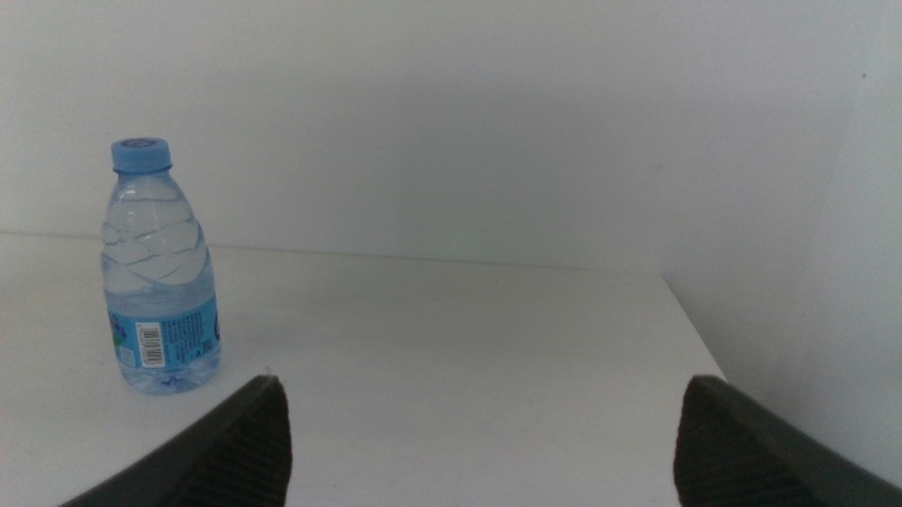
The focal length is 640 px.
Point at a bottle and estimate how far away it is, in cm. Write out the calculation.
Pixel: (155, 258)
Endpoints: (142, 139), (171, 392)
Size in pixels = √((171 − 142)² + (392 − 139)²) = 255 px
Physical size ≈ 16.6 cm
Distance = focal length × physical size ÷ size in pixels = 640 × 16.6 ÷ 255 = 41.7 cm
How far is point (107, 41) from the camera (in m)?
0.57
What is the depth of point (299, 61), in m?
0.58
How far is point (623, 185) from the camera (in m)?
0.62
